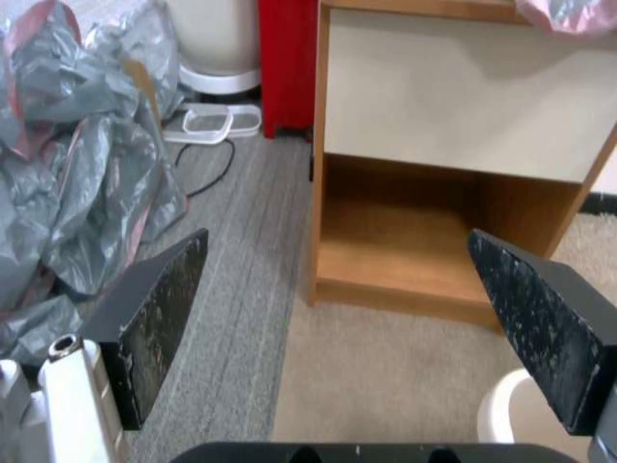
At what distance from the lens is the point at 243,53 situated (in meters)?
1.026

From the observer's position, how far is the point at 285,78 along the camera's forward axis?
91.5 centimetres

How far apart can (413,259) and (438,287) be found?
63mm

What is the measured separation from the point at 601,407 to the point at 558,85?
406mm

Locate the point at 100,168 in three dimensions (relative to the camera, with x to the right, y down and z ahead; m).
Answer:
(-0.398, -0.088, 0.596)

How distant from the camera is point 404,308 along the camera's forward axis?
0.619 m

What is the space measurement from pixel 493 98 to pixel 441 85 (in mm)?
66

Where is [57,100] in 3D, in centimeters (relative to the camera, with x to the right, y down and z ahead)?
(-48.1, -18.6, 59.5)

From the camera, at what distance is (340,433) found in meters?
0.490

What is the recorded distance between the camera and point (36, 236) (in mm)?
518

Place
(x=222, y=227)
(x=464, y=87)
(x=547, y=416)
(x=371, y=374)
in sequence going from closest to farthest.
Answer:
1. (x=547, y=416)
2. (x=464, y=87)
3. (x=371, y=374)
4. (x=222, y=227)

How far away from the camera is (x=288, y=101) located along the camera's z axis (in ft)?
3.125

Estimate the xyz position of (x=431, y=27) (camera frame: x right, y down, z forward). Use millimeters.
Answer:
(140, -173, 354)

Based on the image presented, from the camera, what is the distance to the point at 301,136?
1.022 meters

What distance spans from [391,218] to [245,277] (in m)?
0.335

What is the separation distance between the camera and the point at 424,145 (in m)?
0.432

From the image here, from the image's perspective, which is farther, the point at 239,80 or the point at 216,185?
the point at 239,80

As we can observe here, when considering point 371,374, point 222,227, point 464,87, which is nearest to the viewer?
point 464,87

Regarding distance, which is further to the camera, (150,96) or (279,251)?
(150,96)

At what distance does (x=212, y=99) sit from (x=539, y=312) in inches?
44.89

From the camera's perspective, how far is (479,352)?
23.16 inches

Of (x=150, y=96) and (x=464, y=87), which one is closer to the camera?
(x=464, y=87)

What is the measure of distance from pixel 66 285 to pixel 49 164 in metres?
0.179
